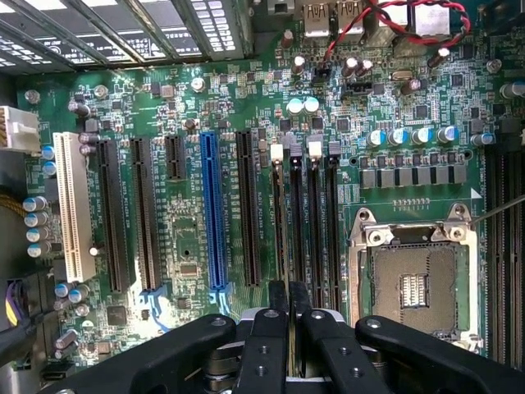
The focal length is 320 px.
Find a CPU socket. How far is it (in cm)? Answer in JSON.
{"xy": [414, 282], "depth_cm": 19.3}
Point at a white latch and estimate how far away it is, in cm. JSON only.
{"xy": [276, 151], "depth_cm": 17.6}
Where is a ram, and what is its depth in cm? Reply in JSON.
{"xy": [280, 217], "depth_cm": 19.2}
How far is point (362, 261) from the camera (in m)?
0.192
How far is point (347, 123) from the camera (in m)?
0.189
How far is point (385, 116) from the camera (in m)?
0.188
